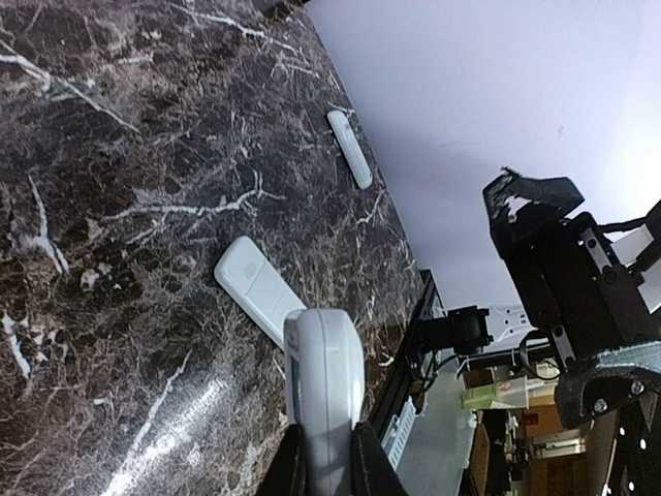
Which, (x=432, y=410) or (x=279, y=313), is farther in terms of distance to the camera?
(x=432, y=410)

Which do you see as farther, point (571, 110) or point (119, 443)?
point (571, 110)

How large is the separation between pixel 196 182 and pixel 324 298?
8.39 inches

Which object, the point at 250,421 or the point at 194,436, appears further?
the point at 250,421

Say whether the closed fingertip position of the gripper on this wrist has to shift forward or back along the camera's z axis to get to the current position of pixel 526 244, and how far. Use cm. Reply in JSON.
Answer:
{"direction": "forward", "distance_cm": 10.4}

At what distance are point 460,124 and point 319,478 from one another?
28.90 inches

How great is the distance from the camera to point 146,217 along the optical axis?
0.255 m

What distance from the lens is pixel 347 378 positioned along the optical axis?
9.0cm

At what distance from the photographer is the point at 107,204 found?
0.750 feet

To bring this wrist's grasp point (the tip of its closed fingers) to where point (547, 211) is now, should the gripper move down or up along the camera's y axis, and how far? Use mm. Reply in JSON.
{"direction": "up", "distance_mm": 77}

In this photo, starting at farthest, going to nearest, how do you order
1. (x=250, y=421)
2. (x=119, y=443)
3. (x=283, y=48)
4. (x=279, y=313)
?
1. (x=283, y=48)
2. (x=279, y=313)
3. (x=250, y=421)
4. (x=119, y=443)

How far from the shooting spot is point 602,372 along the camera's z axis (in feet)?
0.316

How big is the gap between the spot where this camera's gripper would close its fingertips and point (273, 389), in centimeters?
24.9

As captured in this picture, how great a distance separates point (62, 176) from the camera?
0.199 meters

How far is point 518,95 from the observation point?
23.55 inches

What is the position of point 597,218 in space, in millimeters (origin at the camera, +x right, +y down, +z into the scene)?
(604, -67, 612)

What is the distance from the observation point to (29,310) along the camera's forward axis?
0.164m

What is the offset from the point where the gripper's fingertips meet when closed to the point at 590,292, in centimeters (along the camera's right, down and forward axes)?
(15.4, -2.9, 7.2)

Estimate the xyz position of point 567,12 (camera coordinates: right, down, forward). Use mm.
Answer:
(493, -474, 479)

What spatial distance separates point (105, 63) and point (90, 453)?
0.996ft

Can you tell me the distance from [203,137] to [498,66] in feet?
1.980

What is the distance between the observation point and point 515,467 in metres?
2.988

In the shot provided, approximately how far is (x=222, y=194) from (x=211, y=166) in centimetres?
3.0

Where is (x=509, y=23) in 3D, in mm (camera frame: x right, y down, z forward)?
(380, -456, 545)

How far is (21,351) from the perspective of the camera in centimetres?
15.3

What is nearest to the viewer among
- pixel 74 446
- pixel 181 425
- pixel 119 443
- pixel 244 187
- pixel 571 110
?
pixel 74 446

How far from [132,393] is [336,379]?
0.193 meters
